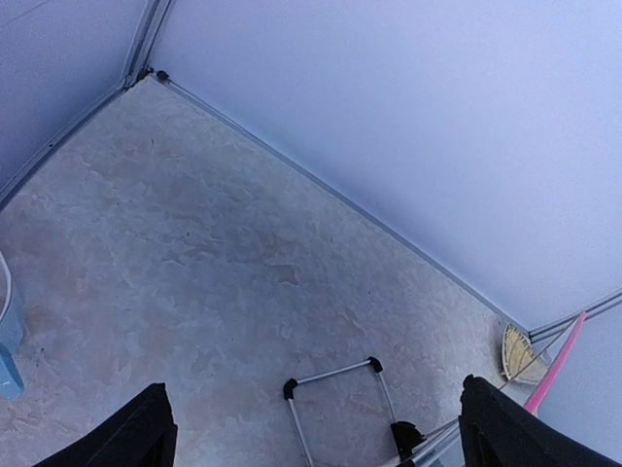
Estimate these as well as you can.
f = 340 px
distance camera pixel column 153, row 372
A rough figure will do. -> Approximately 29 cm.
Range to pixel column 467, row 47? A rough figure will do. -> Roughly 39 cm.
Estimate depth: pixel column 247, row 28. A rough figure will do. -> I'd estimate 43 cm.
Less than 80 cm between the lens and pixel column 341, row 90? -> Yes
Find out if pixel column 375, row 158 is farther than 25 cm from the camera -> Yes
